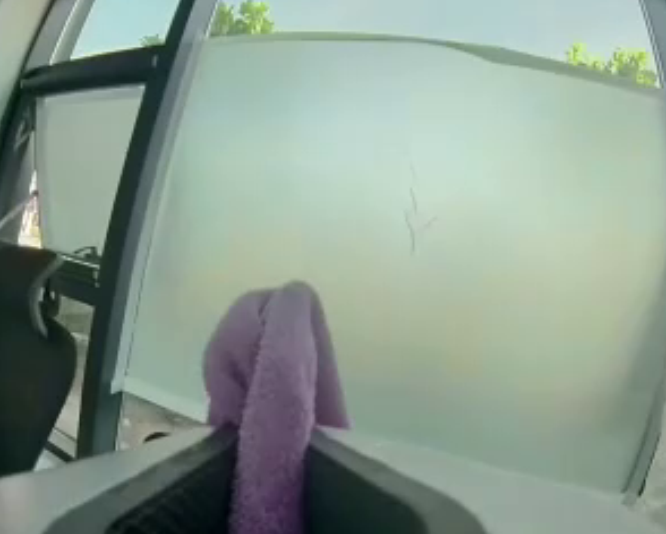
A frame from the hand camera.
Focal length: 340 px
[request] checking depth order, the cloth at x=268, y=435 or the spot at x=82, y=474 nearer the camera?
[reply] spot at x=82, y=474
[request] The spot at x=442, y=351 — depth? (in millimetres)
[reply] 906
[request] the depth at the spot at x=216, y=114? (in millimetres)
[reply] 1051
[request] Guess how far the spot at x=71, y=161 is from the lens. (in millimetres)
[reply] 1191
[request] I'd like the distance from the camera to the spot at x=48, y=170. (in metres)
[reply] 1.215
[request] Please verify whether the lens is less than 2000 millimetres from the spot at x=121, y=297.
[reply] yep
